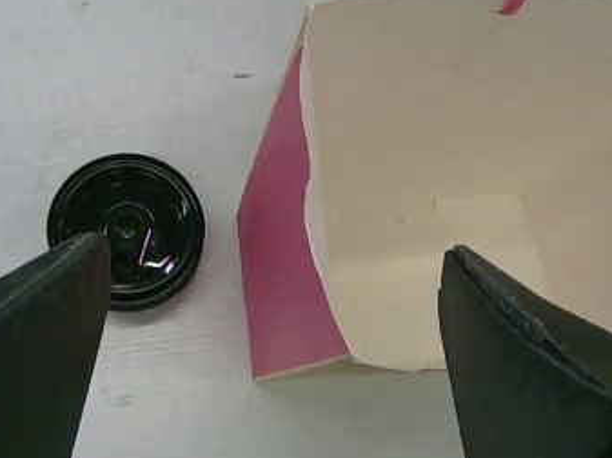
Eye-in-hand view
Tell me how far it is between point (x=124, y=73) and point (x=238, y=202).
A. 12.3 cm B. 50.5 cm C. 24.9 cm
-> A
Tell me how far it is between point (x=129, y=131) and point (x=438, y=189).
A. 5.1 cm B. 21.2 cm C. 10.4 cm
-> B
Tell me how far it is between point (x=325, y=17) and point (x=396, y=219).
A. 43.2 cm B. 103.1 cm C. 28.0 cm D. 66.8 cm
-> C
Determine whether point (x=438, y=189) is located at a distance greater than 32 cm from the camera.
A. Yes B. No
-> A
How far from the camera would you say point (x=238, y=202) is?
A. 47.9 cm B. 24.2 cm
-> A
Can you tell if point (x=124, y=73) is more than 80 cm away from the camera?
A. Yes B. No
-> B
Is point (x=129, y=131) nearer to the point the photo was taken from than point (x=574, y=409)?
A. No B. Yes
-> A
So which is further, point (x=396, y=219) or point (x=325, y=17)?
A. point (x=396, y=219) B. point (x=325, y=17)
-> A
